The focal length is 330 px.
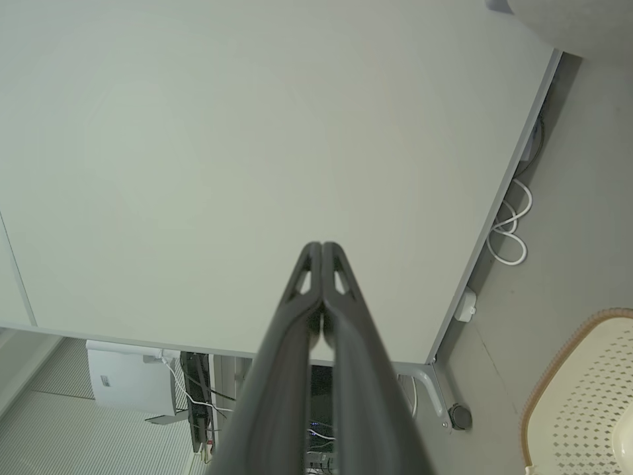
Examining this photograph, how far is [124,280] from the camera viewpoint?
0.849 m

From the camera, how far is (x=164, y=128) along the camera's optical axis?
662mm

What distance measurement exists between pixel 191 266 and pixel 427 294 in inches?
24.54

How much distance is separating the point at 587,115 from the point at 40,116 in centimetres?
107.9

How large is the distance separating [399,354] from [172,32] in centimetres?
97.8

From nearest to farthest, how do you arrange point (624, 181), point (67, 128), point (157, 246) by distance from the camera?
1. point (624, 181)
2. point (67, 128)
3. point (157, 246)

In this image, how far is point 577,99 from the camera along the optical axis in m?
0.607

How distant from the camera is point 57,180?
0.715 metres

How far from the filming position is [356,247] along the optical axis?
792 millimetres

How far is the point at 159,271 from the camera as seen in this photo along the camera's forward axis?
0.834 m

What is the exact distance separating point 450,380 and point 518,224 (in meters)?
0.535

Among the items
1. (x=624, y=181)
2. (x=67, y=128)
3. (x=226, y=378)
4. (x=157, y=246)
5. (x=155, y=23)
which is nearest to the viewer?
(x=624, y=181)

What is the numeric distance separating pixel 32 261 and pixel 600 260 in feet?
4.111

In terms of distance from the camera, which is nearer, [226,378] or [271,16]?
[271,16]

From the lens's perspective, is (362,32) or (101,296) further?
(101,296)

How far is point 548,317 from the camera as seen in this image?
2.074 feet

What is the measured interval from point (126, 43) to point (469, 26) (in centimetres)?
62.8

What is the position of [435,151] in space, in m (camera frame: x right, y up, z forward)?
(0.253, 0.184, 0.676)

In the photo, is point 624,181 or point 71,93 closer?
point 624,181

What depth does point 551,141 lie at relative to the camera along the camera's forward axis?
0.673 meters

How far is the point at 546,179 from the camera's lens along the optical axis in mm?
676

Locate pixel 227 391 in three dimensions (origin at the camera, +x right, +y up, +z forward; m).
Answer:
(-0.334, -0.578, 1.214)

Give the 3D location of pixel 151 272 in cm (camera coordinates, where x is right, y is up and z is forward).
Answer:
(-42.4, -8.9, 83.6)
